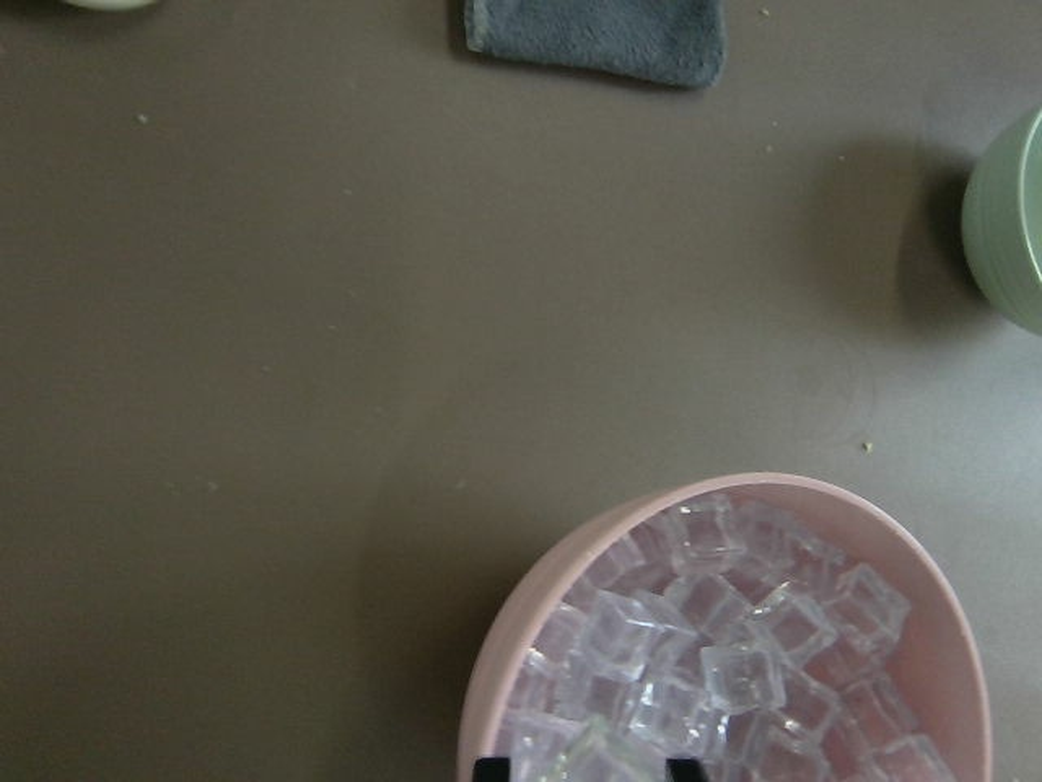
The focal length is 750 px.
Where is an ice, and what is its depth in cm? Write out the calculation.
Position in the image: (866, 610)
Endpoints: (837, 583), (897, 638)
Size in pixels = √((897 - 837)² + (638 - 583)²) = 81 px
Real size ≈ 3.0 cm
Distance from the camera = focal length · real size / size in pixels = 750 · 3.0 / 81 = 27.8 cm
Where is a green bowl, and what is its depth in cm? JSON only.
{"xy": [1003, 194], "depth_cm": 36.2}
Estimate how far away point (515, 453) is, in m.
0.32
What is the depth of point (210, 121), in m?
0.28
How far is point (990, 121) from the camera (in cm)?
42.9
